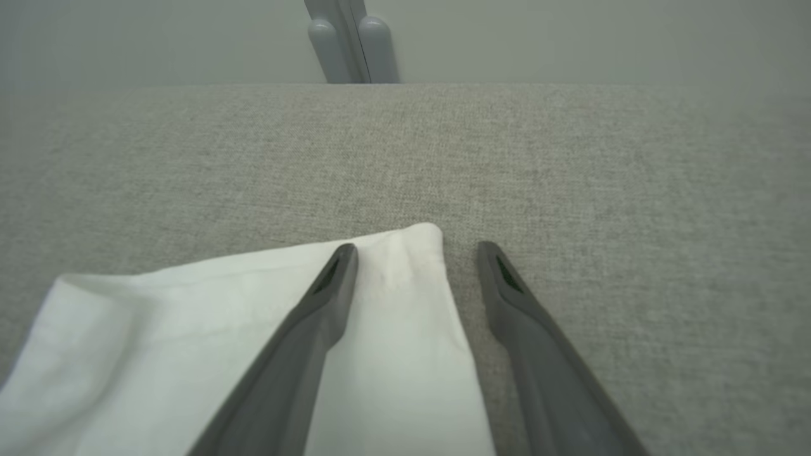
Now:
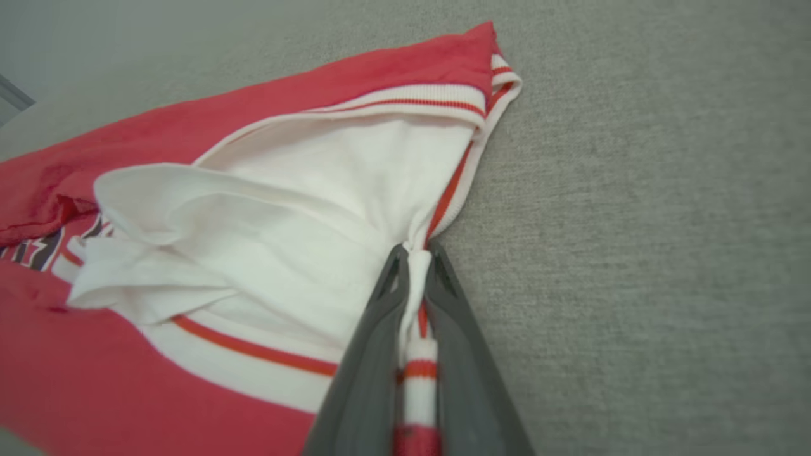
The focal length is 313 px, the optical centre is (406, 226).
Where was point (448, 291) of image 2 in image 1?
on the gripper
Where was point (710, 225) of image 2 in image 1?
out of view
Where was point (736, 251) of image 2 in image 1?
out of view
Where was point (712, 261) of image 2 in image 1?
out of view
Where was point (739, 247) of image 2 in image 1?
out of view
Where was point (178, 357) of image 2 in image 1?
out of view
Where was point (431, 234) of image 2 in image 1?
moved
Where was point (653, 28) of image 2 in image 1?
out of view
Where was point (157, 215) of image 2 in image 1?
out of view
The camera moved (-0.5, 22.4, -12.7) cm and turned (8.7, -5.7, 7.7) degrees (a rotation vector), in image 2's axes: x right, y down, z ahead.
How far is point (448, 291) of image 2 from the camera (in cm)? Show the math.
Match in image 1: it moves with the camera, so can't triangulate
Depth ≈ 8.0 cm
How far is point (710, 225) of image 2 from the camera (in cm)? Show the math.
Match in image 1: out of view, so can't triangulate
Depth ≈ 8.3 cm
